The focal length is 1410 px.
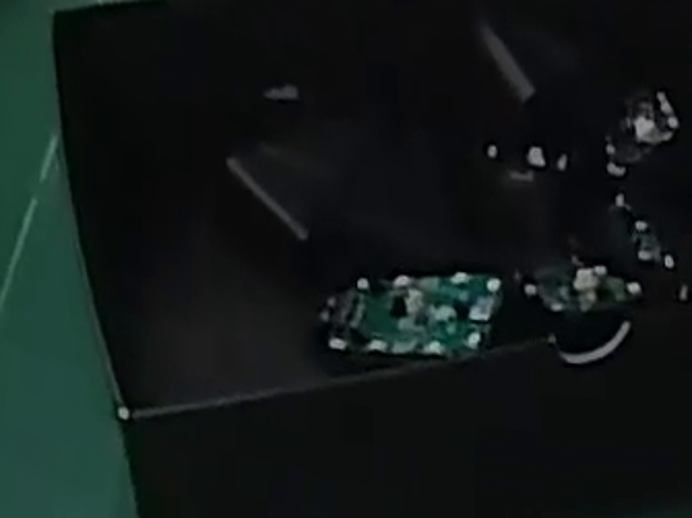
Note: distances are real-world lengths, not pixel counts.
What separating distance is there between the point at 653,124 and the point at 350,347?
0.148 m

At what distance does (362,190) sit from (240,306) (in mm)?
59

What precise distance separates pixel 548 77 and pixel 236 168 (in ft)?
0.406

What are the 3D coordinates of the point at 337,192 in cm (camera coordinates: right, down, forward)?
(-0.3, -2.3, 49.0)

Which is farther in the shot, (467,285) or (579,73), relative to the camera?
(579,73)

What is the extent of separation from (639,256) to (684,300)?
2.3 cm

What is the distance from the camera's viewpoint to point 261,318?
0.474 meters

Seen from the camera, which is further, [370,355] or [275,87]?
[275,87]

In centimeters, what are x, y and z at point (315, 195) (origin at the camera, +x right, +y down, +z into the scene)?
(-1.1, -2.2, 48.8)

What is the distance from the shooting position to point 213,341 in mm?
463

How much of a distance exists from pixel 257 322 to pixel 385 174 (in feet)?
0.231

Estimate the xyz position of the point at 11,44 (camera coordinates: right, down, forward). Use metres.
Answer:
(-0.158, -0.101, 0.682)

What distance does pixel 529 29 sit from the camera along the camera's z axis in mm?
521

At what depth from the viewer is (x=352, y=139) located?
0.496m

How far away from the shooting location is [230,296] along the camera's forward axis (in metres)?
0.474

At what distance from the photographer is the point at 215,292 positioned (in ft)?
1.554

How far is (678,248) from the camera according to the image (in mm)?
465

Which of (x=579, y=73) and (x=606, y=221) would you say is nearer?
(x=606, y=221)

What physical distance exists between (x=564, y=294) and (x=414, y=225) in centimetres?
6.0

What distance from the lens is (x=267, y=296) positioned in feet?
1.569

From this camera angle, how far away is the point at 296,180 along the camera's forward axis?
1.600 ft
